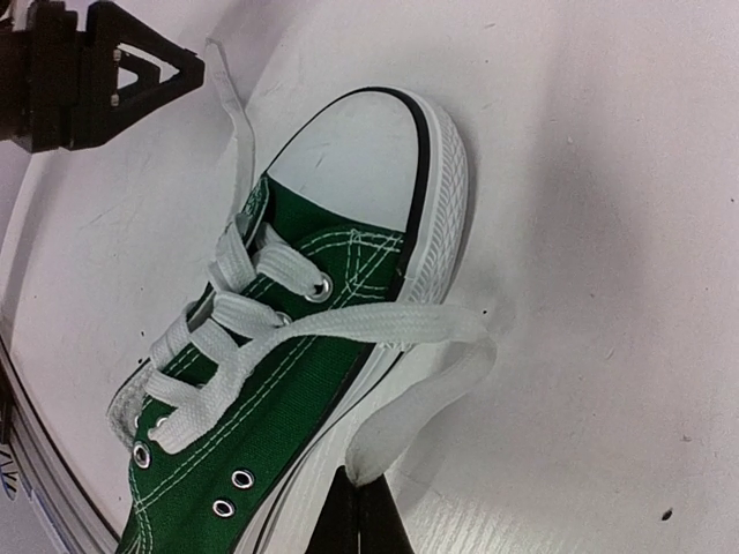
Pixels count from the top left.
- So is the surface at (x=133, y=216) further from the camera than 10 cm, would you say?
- Yep
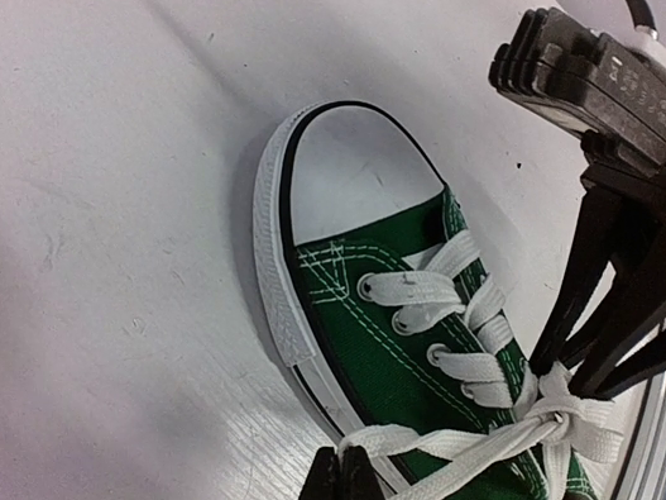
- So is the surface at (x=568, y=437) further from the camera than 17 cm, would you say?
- Nope
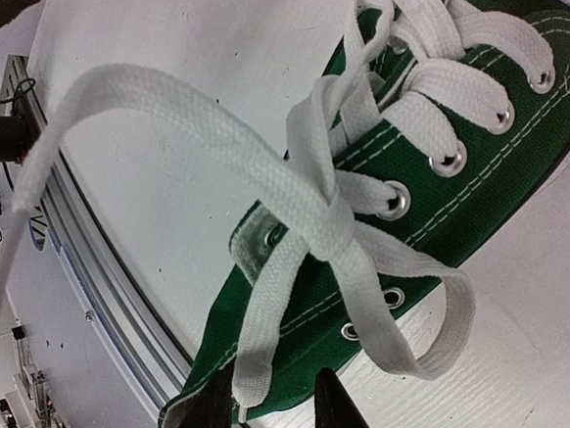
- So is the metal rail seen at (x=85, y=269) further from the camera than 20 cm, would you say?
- Yep
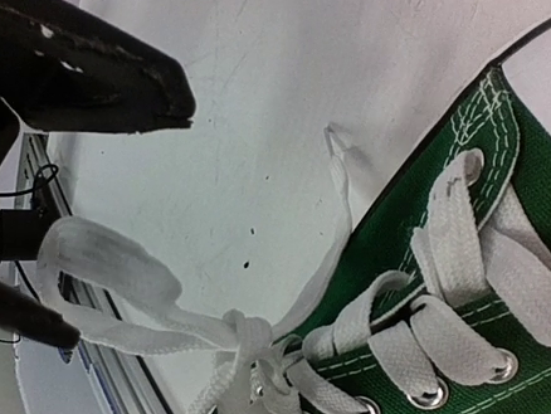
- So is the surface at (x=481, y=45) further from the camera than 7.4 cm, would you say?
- Yep
